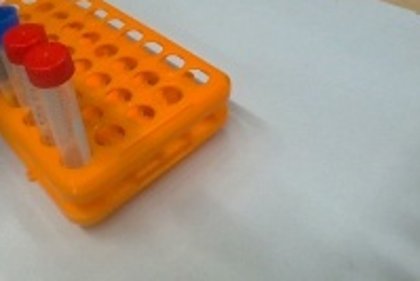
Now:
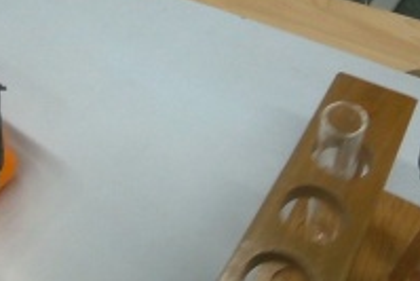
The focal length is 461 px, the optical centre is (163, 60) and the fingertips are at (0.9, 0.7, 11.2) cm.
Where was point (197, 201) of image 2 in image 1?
[398, 166]
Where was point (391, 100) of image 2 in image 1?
out of view
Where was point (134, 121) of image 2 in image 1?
[324, 93]
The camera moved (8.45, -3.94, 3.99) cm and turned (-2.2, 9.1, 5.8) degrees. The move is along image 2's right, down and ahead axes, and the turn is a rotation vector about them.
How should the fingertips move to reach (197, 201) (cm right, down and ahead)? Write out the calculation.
In image 1: (398, 166)
Lens distortion: small
Corrected for the turn = (398, 166) rotated by (2.2, -9.1, -5.8) degrees = (319, 122)
Disparity in x = 319 - 197 = 122 px
Pixels from centre = 319 - 163 = 156 px
Depth = (focal length * move right - pixels from centre * move ahead) / disparity = (461 * 8.45 - 156 * 3.99) / 122 = (3895.45 - 622.44) / 122 = 3273.01 / 122 = 26.8 cm
Right of the camera = (x - centre x) * depth / focal length = (197 - 163) * 26.8 / 461 = 2.0 cm
Down from the camera = (y - centre y) * depth / focal length = (201 - 60) * 26.8 / 461 = 8.2 cm
Offset = (right, down, depth) - fingertips = (2.0, 8.2, 26.8) - (0.9, 0.7, 11.2) = (1.1, 7.5, 15.6) cm
Would closing now pinch that exact spot? no
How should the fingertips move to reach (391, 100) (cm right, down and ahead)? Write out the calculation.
In image 1: out of view, so can't triangulate
Estimated depth: about 19.7 cm
Right of the camera = (x - centre x) * depth / focal length = (391 - 163) * 19.7 / 461 = 9.7 cm
Down from the camera = (y - centre y) * depth / focal length = (100 - 60) * 19.7 / 461 = 1.7 cm
Offset = (right, down, depth) - fingertips = (9.7, 1.7, 19.7) - (0.9, 0.7, 11.2) = (8.8, 1.0, 8.5) cm
Would closing now pinch that exact spot? no
